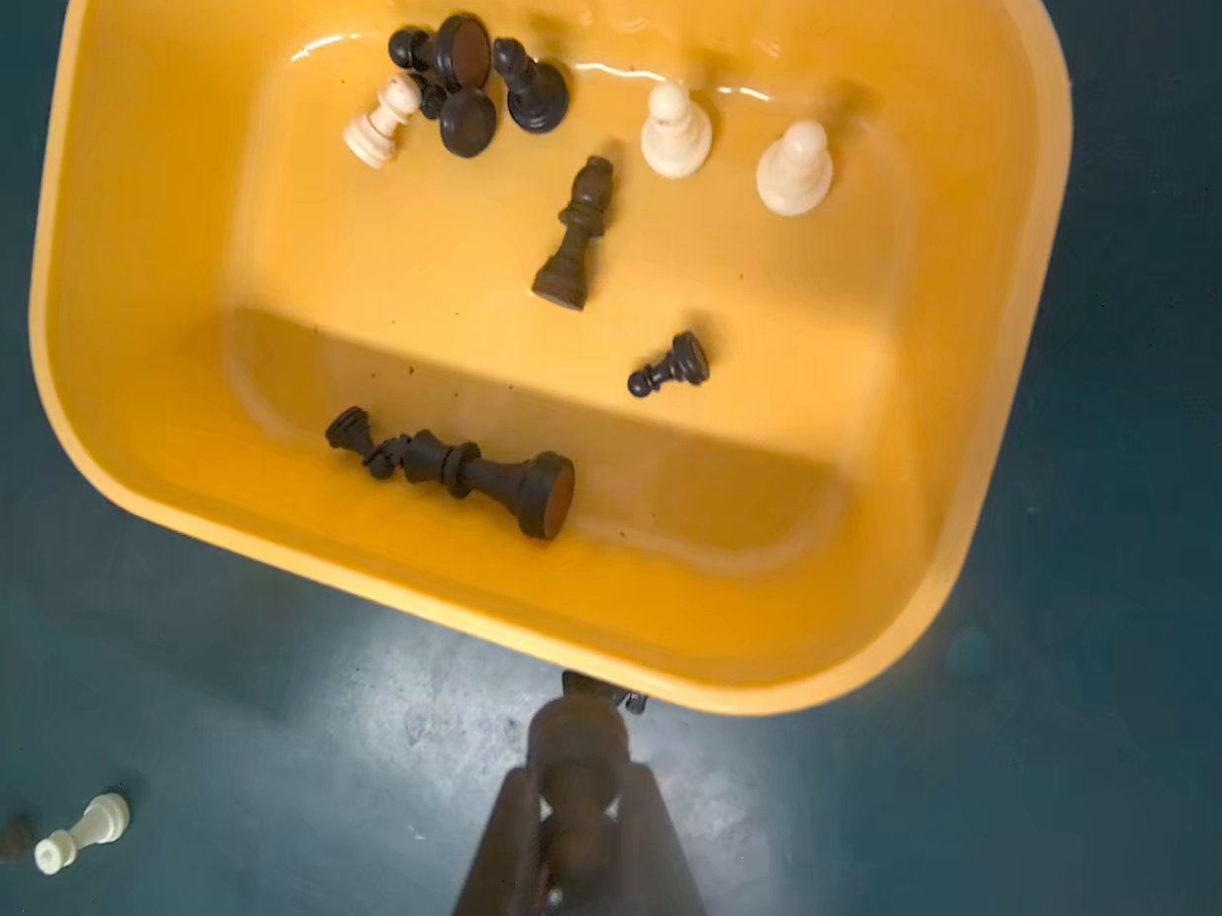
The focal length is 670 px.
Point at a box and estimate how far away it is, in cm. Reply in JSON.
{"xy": [129, 258], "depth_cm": 20.3}
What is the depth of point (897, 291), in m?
0.195
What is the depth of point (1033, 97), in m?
0.134
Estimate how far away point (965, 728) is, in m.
0.199
